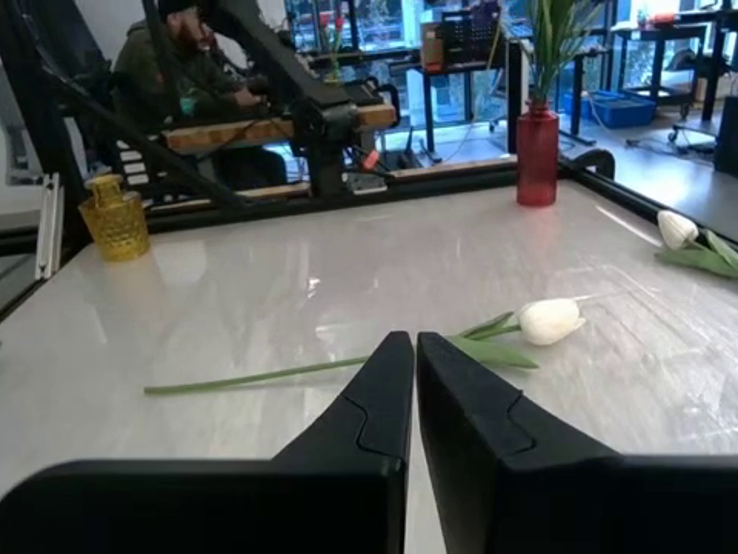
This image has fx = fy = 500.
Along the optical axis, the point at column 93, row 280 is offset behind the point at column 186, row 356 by 179mm.
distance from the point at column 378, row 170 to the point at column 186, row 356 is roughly 480mm
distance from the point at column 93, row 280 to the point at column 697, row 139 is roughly 4540mm
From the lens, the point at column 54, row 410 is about 373mm away.
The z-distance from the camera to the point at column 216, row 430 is 333mm.
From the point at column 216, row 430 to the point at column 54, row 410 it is 138mm.
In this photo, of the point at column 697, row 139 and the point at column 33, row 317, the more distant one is the point at column 697, row 139.
